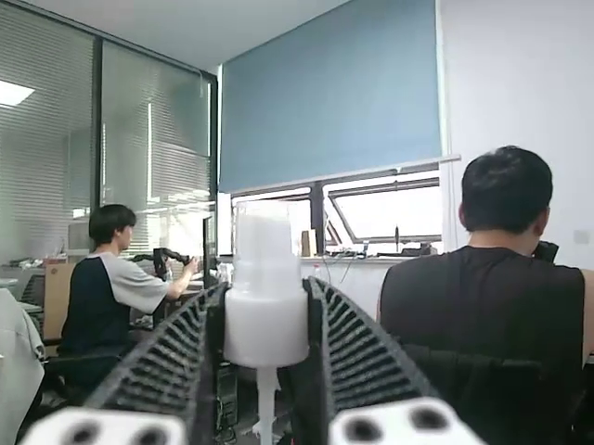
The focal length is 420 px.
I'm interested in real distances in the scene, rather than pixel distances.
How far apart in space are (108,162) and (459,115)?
231.3 centimetres

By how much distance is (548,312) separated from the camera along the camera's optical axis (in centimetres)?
68.5

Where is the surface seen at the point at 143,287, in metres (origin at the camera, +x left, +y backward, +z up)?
(0.684, -1.778, -0.276)

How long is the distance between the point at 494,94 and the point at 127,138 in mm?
2421

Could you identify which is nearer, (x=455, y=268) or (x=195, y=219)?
(x=455, y=268)

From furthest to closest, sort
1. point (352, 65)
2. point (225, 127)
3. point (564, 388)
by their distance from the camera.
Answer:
point (225, 127)
point (352, 65)
point (564, 388)

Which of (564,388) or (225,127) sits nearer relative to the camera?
(564,388)

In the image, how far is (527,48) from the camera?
6.379ft

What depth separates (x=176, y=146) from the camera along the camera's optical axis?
3.298 metres

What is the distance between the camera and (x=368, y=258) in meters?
2.579

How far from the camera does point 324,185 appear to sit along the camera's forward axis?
2.841 metres

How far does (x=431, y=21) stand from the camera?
225.8cm

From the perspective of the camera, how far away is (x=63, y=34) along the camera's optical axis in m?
2.714

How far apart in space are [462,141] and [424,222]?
1.644 feet

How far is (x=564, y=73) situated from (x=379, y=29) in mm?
1063

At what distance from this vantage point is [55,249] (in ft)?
8.651

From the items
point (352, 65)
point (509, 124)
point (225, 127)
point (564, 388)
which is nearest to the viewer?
point (564, 388)

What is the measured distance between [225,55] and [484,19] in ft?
6.396

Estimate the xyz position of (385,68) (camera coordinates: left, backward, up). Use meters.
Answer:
(-0.473, -2.455, 0.906)

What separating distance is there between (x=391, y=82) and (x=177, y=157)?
69.26 inches

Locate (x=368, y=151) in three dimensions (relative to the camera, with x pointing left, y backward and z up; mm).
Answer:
(-388, -2530, 432)

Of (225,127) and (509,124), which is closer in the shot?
(509,124)

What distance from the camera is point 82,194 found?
2.780 metres
